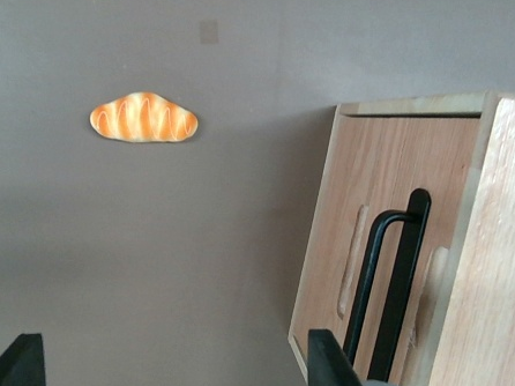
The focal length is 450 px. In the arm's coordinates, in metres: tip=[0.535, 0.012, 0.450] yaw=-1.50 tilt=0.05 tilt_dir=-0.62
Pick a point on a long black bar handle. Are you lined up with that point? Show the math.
Long black bar handle: at (415, 216)
Going straight down, the gripper lands at: (186, 170)
Gap right in the image ~ 0.180 m
Gap up in the image ~ -0.007 m
Image right, in the arm's axes = (cos(yaw), sin(yaw)) = (cos(-1.50), sin(-1.50)) = (0.071, -0.997)
Image up, in the arm's axes = (-sin(yaw), cos(yaw)) = (0.997, 0.071)
Move = gap right * image right + gap up * image up = 0.180 * (0.071, -0.997) + (-0.007) * (0.997, 0.071) = (0.006, -0.180) m
Goal = tip + move = (0.535, 0.012) + (0.006, -0.180) = (0.541, -0.168) m
Length of the move = sqrt(0.006**2 + (-0.180)**2) = 0.180 m
Lined up (within 0.02 m)? 0.180 >= 0.02, so no
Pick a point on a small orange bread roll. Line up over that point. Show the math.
Small orange bread roll: at (140, 116)
Going straight down, the gripper lands at: (186, 170)
Gap right in the image ~ -0.056 m
Gap up in the image ~ 0.072 m
Image right, in the arm's axes = (cos(yaw), sin(yaw)) = (cos(-1.50), sin(-1.50)) = (0.071, -0.997)
Image up, in the arm's axes = (-sin(yaw), cos(yaw)) = (0.997, 0.071)
Move = gap right * image right + gap up * image up = -0.056 * (0.071, -0.997) + 0.072 * (0.997, 0.071) = (0.068, 0.061) m
Goal = tip + move = (0.535, 0.012) + (0.068, 0.061) = (0.603, 0.073) m
Length of the move = sqrt(0.068**2 + 0.061**2) = 0.091 m
Lined up already (within 0.02 m)? 0.091 >= 0.02, so no
